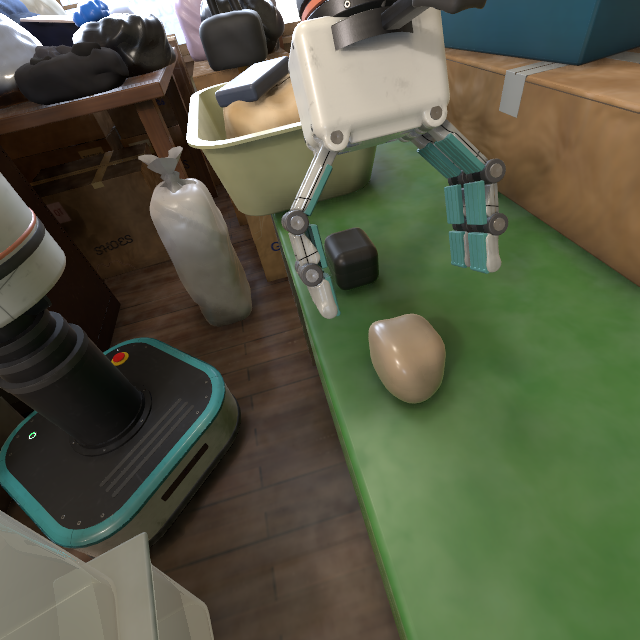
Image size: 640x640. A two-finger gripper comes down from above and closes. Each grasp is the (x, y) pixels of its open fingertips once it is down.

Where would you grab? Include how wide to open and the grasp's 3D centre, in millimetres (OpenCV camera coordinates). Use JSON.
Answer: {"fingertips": [[355, 356], [457, 363]], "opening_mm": 81, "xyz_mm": [69, 33, 286]}

